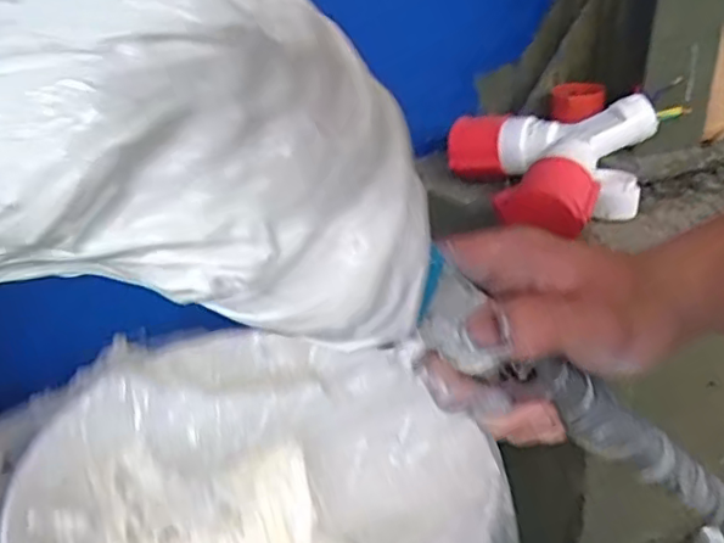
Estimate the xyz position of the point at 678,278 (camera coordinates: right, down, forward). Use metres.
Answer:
(0.147, 0.003, 0.324)

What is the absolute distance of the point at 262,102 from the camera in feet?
0.575

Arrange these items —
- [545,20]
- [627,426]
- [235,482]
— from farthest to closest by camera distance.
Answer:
1. [545,20]
2. [235,482]
3. [627,426]

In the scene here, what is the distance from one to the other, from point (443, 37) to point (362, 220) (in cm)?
69.9

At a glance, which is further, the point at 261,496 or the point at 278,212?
the point at 261,496

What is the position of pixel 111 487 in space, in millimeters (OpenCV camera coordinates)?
(-185, 159, 562)

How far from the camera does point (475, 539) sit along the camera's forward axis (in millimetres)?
419

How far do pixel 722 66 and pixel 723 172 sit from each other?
140mm

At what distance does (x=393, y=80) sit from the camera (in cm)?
80.7

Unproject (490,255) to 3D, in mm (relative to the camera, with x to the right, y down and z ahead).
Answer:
(52, -7, 286)

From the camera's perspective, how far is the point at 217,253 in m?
0.185

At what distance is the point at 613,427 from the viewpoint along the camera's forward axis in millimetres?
349

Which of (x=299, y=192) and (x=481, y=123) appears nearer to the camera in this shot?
(x=299, y=192)

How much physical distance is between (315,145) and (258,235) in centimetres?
2.8

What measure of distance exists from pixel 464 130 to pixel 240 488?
0.449 meters

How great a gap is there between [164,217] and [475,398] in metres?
0.158

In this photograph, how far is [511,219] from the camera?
2.197ft

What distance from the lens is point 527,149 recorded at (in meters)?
0.765

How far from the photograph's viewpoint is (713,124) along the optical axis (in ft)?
2.875

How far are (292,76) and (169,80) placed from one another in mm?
30

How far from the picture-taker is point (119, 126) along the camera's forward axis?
165 millimetres

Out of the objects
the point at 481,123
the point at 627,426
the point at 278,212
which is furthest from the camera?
the point at 481,123
